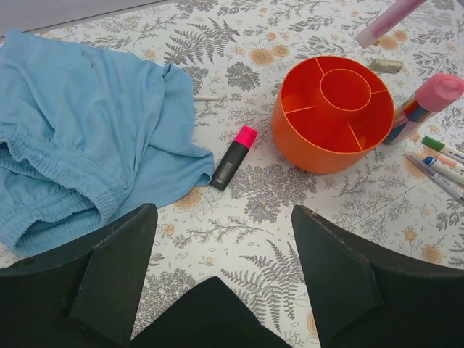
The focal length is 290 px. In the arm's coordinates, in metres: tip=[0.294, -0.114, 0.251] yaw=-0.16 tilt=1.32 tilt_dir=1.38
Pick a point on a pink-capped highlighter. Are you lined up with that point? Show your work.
Pink-capped highlighter: at (243, 141)
Spot straight below the gripper: (203, 268)
Offset right in the image ≈ 0.052 m
Offset up in the image ≈ 0.176 m
Image right, in the arm's axes = (cos(yaw), sin(yaw)) = (cos(-0.16), sin(-0.16)) = (0.987, -0.159)
Image up, in the arm's axes = (-sin(yaw), cos(yaw)) = (0.159, 0.987)
Move = offset right · image right + offset up · image up = 0.052 · (0.987, -0.159) + 0.176 · (0.159, 0.987) = (0.079, 0.165) m
Target = tip + move = (0.294, -0.114) + (0.079, 0.165) = (0.373, 0.051) m
Length of the move = √(0.079² + 0.165²) = 0.183 m
Lined up (within 0.02 m)? 0.183 ≥ 0.02, so no
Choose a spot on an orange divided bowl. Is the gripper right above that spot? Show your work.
Orange divided bowl: at (332, 115)
Spot straight below the gripper: (203, 268)
Offset right in the image ≈ 0.145 m
Offset up in the image ≈ 0.166 m
Image right, in the arm's axes = (cos(yaw), sin(yaw)) = (cos(-0.16), sin(-0.16)) = (0.987, -0.159)
Image up, in the arm's axes = (-sin(yaw), cos(yaw)) = (0.159, 0.987)
Move = offset right · image right + offset up · image up = 0.145 · (0.987, -0.159) + 0.166 · (0.159, 0.987) = (0.170, 0.141) m
Target = tip + move = (0.294, -0.114) + (0.170, 0.141) = (0.464, 0.027) m
Length of the move = √(0.170² + 0.141²) = 0.221 m
Lined up (within 0.02 m)? 0.221 ≥ 0.02, so no
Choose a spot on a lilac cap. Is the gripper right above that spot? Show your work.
Lilac cap: at (444, 88)
Spot straight below the gripper: (203, 268)
Offset right in the image ≈ 0.283 m
Offset up in the image ≈ 0.199 m
Image right, in the arm's axes = (cos(yaw), sin(yaw)) = (cos(-0.16), sin(-0.16)) = (0.987, -0.159)
Image up, in the arm's axes = (-sin(yaw), cos(yaw)) = (0.159, 0.987)
Move = offset right · image right + offset up · image up = 0.283 · (0.987, -0.159) + 0.199 · (0.159, 0.987) = (0.311, 0.151) m
Target = tip + move = (0.294, -0.114) + (0.311, 0.151) = (0.605, 0.037) m
Length of the move = √(0.311² + 0.151²) = 0.346 m
Lined up (within 0.02 m)? 0.346 ≥ 0.02, so no
